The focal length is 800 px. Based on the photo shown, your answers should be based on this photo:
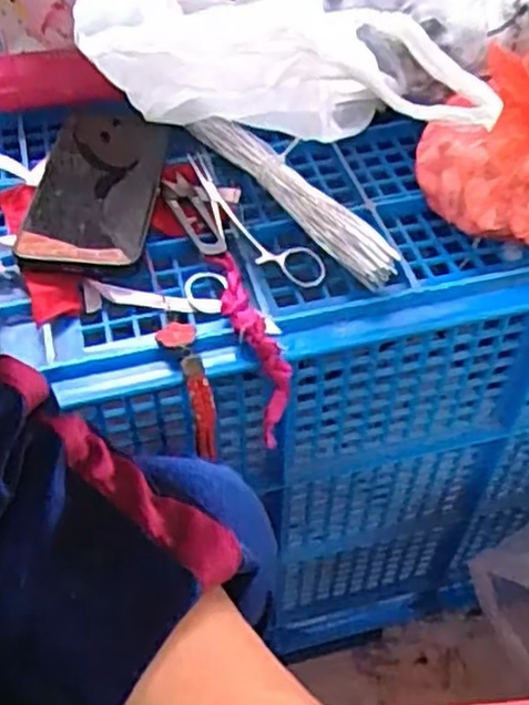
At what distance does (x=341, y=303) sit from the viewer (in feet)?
1.593

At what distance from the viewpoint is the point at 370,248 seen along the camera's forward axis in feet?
1.610

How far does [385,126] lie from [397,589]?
18.41 inches

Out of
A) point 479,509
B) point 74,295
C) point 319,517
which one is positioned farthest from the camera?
point 479,509

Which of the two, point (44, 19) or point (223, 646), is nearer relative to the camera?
point (223, 646)

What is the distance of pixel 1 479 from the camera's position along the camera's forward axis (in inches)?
12.92

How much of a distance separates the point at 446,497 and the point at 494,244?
0.253 metres

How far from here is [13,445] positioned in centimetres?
33.3

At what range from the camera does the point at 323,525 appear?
651mm

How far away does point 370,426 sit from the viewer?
1.862 ft

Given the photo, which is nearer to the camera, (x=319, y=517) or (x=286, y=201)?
(x=286, y=201)

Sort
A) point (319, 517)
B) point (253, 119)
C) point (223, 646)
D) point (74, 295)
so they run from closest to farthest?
point (223, 646) < point (74, 295) < point (253, 119) < point (319, 517)

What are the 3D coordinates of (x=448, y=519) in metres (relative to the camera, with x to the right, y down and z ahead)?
(0.164, 0.149, 0.715)

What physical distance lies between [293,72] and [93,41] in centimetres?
13.1

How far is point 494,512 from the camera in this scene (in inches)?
28.71

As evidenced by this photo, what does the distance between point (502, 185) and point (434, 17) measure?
12.6 cm

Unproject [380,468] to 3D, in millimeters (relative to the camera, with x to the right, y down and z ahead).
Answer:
(88, 89, 611)

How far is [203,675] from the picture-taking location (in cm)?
29.5

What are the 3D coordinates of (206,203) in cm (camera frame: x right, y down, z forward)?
(-3.9, -10.0, 53.7)

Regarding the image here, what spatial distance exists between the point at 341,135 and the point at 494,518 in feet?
1.272

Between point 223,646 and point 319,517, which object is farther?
point 319,517

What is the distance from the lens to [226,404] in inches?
20.06

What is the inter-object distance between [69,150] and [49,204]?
6.9 cm
